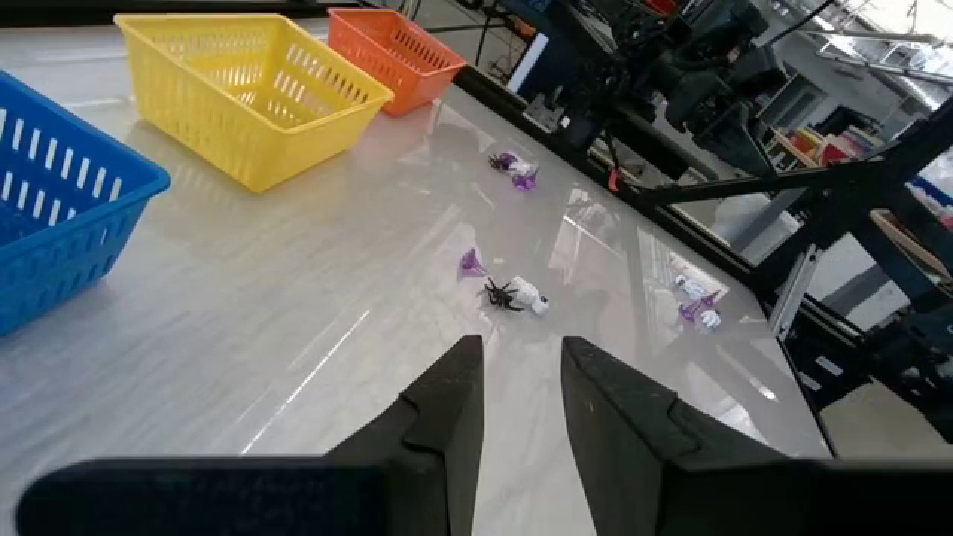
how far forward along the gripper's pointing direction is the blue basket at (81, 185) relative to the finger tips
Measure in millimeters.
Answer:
Around 103 mm forward.
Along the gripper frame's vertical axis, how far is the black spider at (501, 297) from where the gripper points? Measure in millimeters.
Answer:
The gripper should go 84 mm down.
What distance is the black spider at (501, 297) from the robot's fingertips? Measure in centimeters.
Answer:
About 25.1 cm.
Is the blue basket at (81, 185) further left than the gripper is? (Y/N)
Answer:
Y
